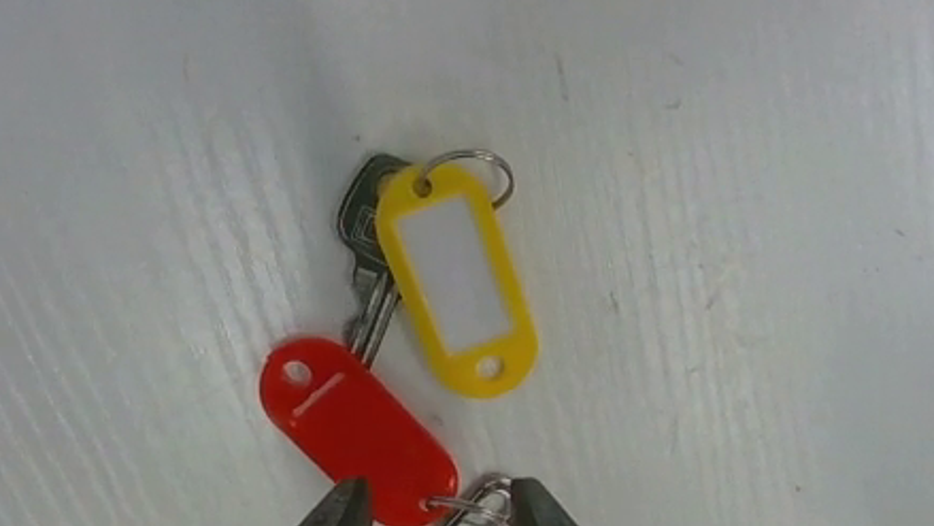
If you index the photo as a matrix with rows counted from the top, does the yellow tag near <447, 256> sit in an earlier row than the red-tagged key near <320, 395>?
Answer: Yes
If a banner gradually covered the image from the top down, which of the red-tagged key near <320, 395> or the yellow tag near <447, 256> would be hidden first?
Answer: The yellow tag
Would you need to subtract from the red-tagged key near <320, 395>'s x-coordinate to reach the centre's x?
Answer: No
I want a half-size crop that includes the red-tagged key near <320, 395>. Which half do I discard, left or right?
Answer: Right
